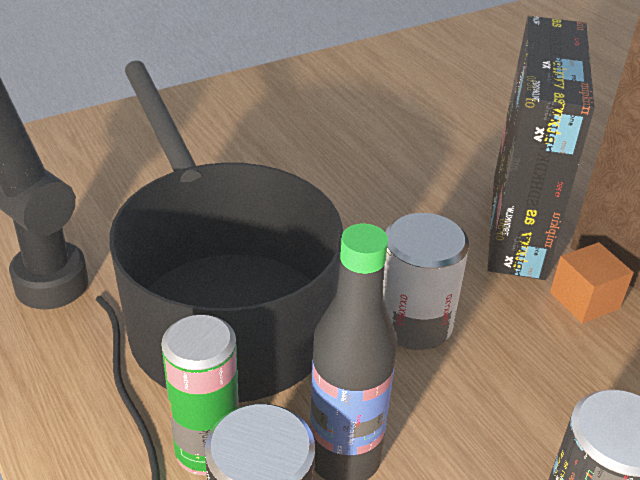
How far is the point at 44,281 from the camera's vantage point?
2.589 ft

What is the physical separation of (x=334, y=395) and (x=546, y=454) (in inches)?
8.35

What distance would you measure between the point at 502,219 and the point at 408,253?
5.95 inches

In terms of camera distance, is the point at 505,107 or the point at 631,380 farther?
the point at 505,107

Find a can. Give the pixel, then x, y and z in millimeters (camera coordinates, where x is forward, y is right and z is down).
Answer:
[424, 278], at (725, 89, 33)

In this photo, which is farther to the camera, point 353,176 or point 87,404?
point 353,176

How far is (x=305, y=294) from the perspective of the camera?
682 mm

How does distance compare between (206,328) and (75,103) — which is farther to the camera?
(75,103)

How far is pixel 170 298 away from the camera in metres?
0.822

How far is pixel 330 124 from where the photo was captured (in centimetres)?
107.9

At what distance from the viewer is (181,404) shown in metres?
0.620

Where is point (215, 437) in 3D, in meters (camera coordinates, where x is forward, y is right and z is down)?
(0.571, -0.070, 0.133)

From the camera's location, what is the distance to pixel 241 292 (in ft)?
2.730

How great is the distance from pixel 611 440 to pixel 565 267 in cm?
26.7

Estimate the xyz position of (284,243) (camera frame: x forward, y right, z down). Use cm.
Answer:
(85.0, -3.6, 0.4)

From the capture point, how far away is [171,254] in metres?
0.842

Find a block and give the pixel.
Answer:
(591, 282)

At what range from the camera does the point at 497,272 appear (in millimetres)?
873

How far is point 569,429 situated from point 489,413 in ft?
0.451
